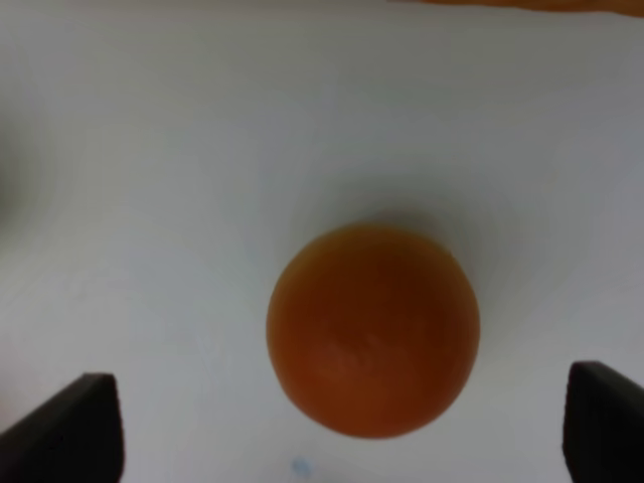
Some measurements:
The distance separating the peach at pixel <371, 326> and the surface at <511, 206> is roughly seven centimetres.
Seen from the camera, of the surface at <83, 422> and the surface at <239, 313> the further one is the surface at <239, 313>.
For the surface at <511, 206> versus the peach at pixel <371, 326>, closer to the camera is the peach at pixel <371, 326>.
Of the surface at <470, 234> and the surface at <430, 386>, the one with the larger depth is the surface at <470, 234>.
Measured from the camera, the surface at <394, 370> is eighteen centimetres away.
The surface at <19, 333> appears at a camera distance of twenty-four centimetres.
